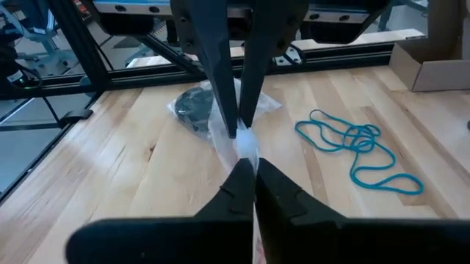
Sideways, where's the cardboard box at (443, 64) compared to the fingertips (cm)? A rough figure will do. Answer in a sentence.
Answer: Measured left/right from the fingertips, the cardboard box at (443, 64) sits 31cm right.
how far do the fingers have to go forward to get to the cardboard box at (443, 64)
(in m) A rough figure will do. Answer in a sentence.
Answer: Depth-wise, along the approach, the cardboard box at (443, 64) lies in front of the fingers by 0.28m.
